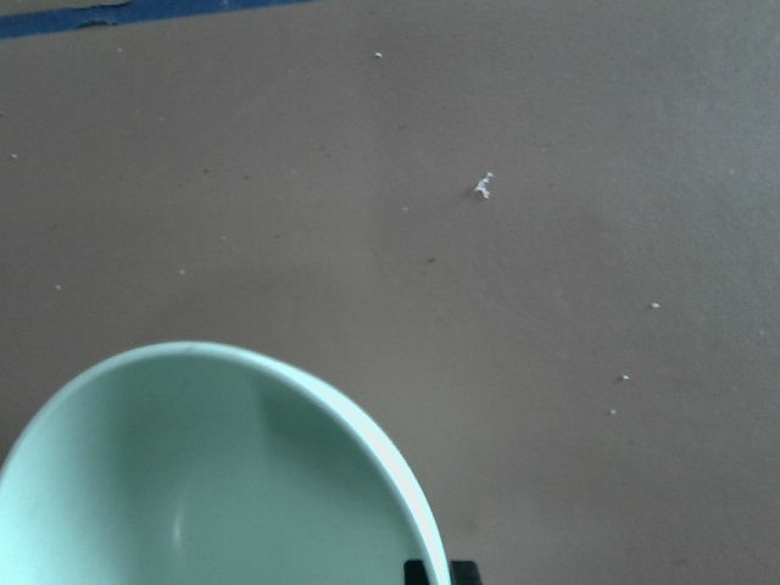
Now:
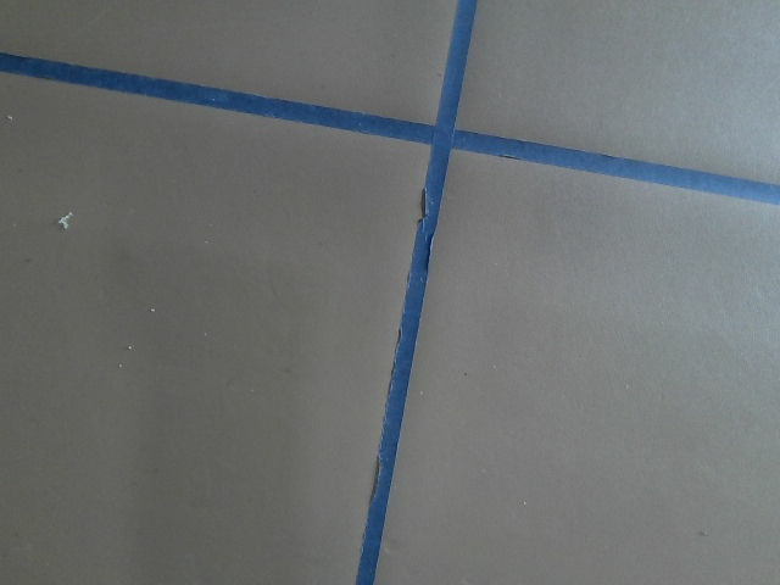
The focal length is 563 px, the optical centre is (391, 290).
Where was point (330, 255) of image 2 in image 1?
out of view
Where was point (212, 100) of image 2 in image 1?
out of view
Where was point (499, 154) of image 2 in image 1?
out of view
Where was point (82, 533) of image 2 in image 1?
out of view
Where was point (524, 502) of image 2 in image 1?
out of view
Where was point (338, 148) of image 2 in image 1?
out of view
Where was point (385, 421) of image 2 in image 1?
out of view
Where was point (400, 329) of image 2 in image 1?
out of view
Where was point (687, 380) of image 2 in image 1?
out of view
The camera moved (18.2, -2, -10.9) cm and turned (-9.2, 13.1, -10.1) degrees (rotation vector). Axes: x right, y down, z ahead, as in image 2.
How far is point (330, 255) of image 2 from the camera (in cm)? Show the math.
In image 1: out of view, so can't triangulate
Depth ≈ 29.9 cm
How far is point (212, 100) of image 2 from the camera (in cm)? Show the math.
In image 1: out of view, so can't triangulate
Depth ≈ 29.1 cm
